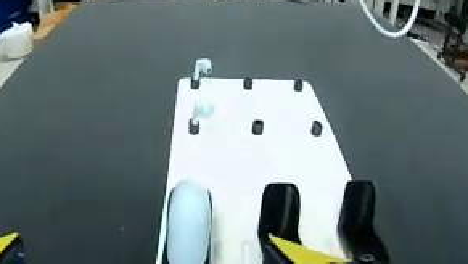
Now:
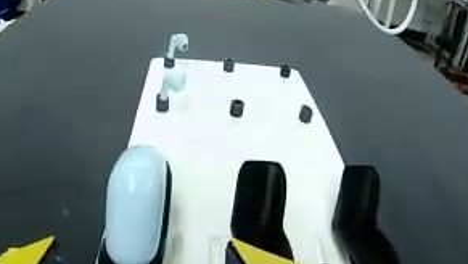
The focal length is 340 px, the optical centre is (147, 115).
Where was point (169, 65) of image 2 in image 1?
[195, 86]
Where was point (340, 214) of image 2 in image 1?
[343, 224]
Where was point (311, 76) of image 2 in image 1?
[322, 88]
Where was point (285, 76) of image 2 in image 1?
[298, 89]
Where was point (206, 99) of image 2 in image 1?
[230, 118]
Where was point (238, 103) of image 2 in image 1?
[259, 123]
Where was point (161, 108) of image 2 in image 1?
[193, 131]
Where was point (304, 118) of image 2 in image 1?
[316, 132]
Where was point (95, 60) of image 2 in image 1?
[127, 82]
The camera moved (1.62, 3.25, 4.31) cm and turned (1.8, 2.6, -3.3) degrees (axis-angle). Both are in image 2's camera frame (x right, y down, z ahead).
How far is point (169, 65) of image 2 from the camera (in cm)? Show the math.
Same point in image 1: (195, 86)
Lens distortion: small
Corrected for the turn = (195, 86) rotated by (-1.8, -2.6, 3.3) degrees = (181, 99)
Parallax in y = 99 - 65 = 34 px
Pixels from centre = 99 - 115 = -16 px
Depth = (focal length * move down - pixels from centre * move ahead) / parallax = (340 * 3.25 - (-16) * 4.31) / 34 = (1105 - (-68.96)) / 34 = 1173.96 / 34 = 34.5 cm
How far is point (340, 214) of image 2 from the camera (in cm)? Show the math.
Same point in image 1: (343, 224)
Lens distortion: too large to triangulate
Depth ≈ 15.6 cm
